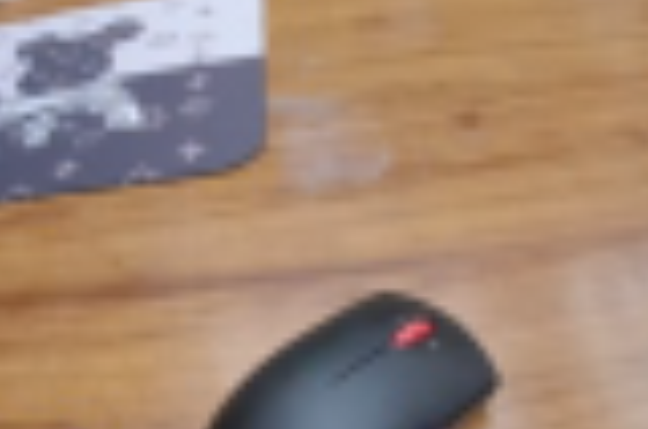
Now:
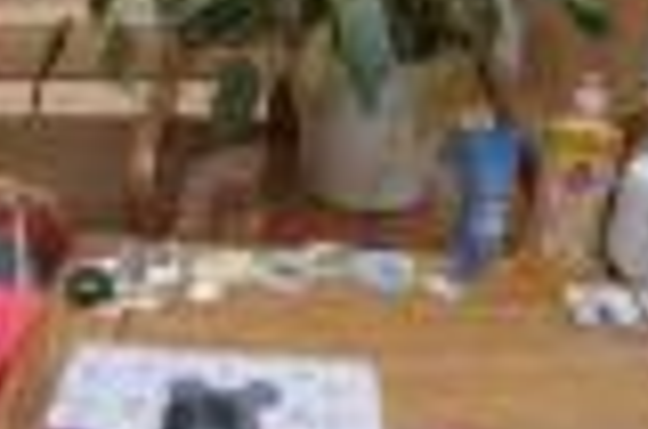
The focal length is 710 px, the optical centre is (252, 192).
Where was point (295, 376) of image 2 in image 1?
[164, 8]
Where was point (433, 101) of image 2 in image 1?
out of view
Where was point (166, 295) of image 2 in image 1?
out of view
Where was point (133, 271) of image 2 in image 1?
out of view
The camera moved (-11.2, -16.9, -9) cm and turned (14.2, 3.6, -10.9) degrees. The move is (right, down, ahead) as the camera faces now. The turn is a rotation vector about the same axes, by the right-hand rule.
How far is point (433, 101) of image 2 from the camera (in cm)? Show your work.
Same point in image 1: out of view, so can't triangulate
Depth by eye ≈ 105.2 cm
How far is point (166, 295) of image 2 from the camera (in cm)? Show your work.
Same point in image 1: out of view, so can't triangulate
Depth by eye ≈ 67.3 cm
